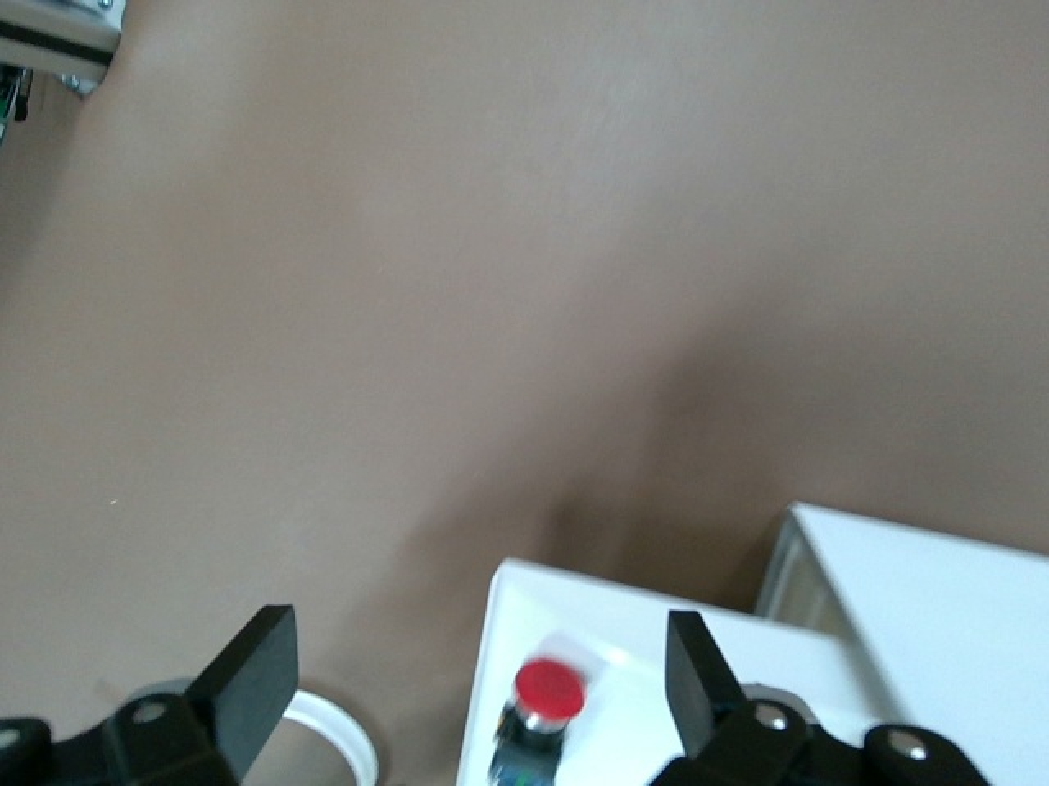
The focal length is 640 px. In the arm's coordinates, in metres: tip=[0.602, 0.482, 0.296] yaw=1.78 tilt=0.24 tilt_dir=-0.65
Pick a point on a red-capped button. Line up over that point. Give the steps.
Red-capped button: at (548, 686)
Going straight down, the gripper lands at: (584, 368)
Error right in the image: about -0.004 m
Error up in the image: about -0.137 m
Image right, in the arm's axes = (cos(yaw), sin(yaw)) = (cos(1.78), sin(1.78)) = (-0.208, 0.978)
Image up, in the arm's axes = (-sin(yaw), cos(yaw)) = (-0.978, -0.208)
Move = error right * image right + error up * image up = -0.004 * (-0.208, 0.978) + (-0.137) * (-0.978, -0.208) = (0.135, 0.025) m
New position = tip + move = (0.602, 0.482) + (0.135, 0.025) = (0.737, 0.507) m
Distance to move = sqrt(0.135^2 + 0.025^2) = 0.137 m
Lined up before the move (within 0.02 m)? 0.137 >= 0.02, so no
